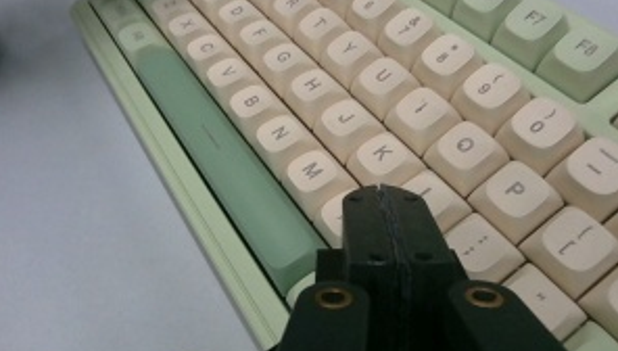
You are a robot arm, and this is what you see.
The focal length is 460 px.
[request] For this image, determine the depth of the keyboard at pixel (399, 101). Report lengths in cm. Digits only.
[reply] 14.3
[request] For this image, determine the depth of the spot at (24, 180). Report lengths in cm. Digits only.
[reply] 20.2
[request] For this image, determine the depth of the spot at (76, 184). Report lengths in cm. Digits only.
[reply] 19.4
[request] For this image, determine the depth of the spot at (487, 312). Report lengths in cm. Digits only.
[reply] 6.1
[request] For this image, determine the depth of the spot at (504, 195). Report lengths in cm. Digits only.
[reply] 11.5
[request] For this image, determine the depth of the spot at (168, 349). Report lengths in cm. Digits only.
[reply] 14.4
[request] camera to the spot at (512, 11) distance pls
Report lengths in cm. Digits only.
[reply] 14.2
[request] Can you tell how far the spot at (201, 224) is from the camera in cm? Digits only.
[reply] 14.3
